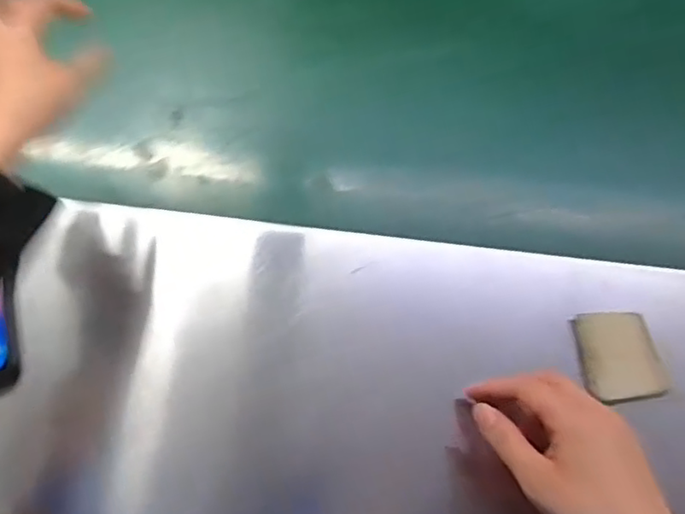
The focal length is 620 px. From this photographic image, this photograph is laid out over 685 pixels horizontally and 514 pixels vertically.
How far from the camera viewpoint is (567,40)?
0.889 m

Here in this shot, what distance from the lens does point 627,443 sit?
0.406 meters

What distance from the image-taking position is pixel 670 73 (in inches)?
37.35

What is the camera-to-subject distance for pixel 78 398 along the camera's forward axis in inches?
21.99

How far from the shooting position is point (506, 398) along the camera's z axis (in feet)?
1.460

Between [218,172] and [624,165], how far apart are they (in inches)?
25.55

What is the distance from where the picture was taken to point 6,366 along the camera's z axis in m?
0.438

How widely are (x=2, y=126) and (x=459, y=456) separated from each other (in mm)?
403

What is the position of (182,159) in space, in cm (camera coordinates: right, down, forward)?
(-14.9, -9.0, 55.2)

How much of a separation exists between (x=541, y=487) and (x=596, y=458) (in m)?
0.035

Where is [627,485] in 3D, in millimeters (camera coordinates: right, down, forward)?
(152, 125, 389)

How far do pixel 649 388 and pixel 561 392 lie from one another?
0.319ft

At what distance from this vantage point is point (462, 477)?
51.4cm

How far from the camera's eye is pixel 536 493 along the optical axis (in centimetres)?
40.2

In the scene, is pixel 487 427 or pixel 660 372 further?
pixel 660 372

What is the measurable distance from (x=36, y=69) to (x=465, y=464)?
1.368ft

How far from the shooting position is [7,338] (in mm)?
441

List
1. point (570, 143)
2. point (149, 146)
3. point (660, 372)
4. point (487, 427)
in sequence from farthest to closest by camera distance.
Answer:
point (570, 143) → point (149, 146) → point (660, 372) → point (487, 427)

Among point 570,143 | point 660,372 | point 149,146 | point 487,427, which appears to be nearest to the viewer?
point 487,427

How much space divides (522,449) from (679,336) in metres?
0.182

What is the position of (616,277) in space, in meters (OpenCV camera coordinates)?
(0.206, 0.014, 0.534)

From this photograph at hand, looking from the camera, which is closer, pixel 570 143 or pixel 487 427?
pixel 487 427
